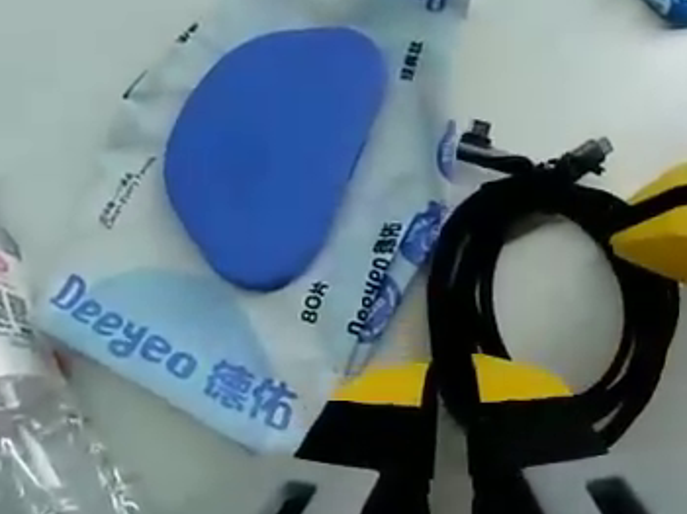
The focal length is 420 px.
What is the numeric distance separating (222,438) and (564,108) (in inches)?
7.74

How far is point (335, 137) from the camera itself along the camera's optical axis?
145mm

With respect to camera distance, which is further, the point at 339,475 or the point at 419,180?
the point at 419,180

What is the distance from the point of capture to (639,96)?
0.16 m

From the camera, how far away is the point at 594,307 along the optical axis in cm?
13.8

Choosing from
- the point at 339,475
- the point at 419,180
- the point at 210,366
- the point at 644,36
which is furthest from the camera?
the point at 644,36

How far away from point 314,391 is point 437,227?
2.74 inches

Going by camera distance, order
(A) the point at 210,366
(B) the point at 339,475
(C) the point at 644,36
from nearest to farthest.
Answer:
(B) the point at 339,475
(A) the point at 210,366
(C) the point at 644,36

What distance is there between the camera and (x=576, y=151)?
0.13 meters

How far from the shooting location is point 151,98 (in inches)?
5.72

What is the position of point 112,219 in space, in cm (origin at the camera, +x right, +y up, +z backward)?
(-8.7, 0.9, -13.5)

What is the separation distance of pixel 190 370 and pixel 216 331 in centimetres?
1.6

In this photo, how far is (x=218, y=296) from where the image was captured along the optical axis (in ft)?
0.44

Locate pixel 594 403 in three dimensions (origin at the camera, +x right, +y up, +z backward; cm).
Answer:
(8.8, -6.0, -12.7)

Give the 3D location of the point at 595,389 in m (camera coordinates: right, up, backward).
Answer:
(0.090, -0.055, -0.129)

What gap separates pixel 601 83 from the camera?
16.4cm

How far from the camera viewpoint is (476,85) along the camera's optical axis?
161mm

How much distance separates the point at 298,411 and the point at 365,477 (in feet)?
0.19

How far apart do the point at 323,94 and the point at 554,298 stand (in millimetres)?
117

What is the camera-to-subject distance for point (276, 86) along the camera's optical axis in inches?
5.82

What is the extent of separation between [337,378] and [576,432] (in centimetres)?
7.4

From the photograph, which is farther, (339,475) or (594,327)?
(594,327)
